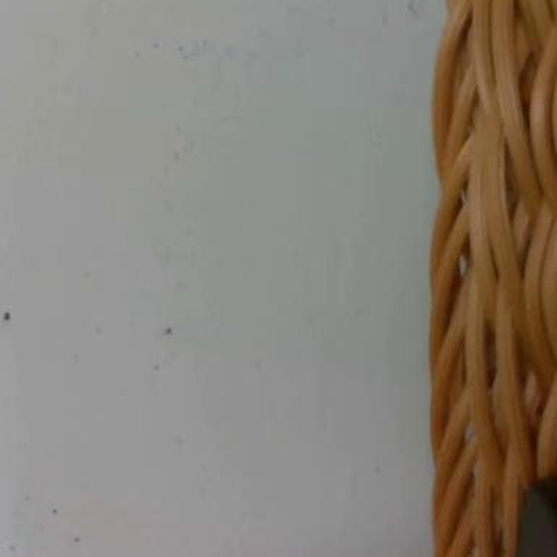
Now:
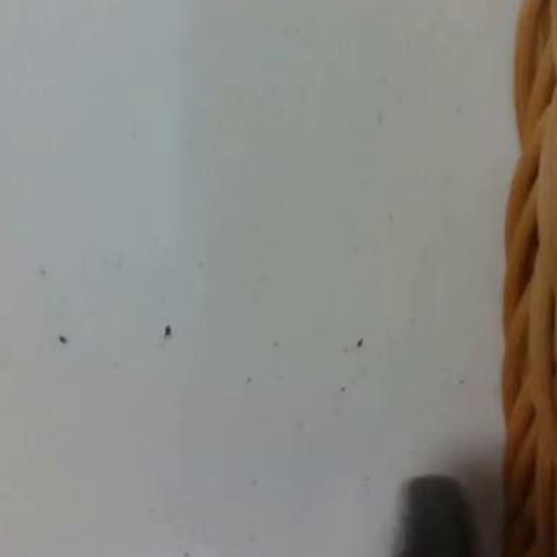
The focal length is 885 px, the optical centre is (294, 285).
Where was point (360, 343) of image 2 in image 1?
[168, 331]
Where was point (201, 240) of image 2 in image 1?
[33, 248]
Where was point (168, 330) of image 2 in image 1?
[6, 317]
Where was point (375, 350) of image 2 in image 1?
[180, 337]
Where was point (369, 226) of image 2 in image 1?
[174, 240]
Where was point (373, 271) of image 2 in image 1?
[178, 275]
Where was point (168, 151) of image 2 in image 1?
[5, 178]
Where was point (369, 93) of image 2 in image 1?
[171, 138]
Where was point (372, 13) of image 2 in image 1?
[172, 78]
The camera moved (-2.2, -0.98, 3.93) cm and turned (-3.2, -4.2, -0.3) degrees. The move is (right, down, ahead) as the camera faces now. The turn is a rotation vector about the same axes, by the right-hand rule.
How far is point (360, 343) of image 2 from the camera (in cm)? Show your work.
Match in image 1: (168, 331)
Lens distortion: small
Corrected for the turn = (168, 331) rotated by (3.2, 4.2, 0.3) degrees = (234, 281)
Shift in x = 234 - 360 = -126 px
Pixels from centre = 234 - 294 = -60 px
Depth = (focal length · move right - pixels from centre · move ahead) / shift = (885 · (-2.2) - (-60) · 3.93) / (-126) = (-1947 - (-235.8)) / (-126) = -1711.2 / (-126) = 13.6 cm
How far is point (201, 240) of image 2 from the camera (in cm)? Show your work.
Match in image 1: (33, 248)
Lens distortion: small
Corrected for the turn = (33, 248) rotated by (3.2, 4.2, 0.3) degrees = (102, 198)
Shift in x = 102 - 201 = -99 px
Pixels from centre = 102 - 294 = -192 px
Depth = (focal length · move right - pixels from centre · move ahead) / shift = (885 · (-2.2) - (-192) · 3.93) / (-99) = (-1947 - (-754.56)) / (-99) = -1192.44 / (-99) = 12.0 cm
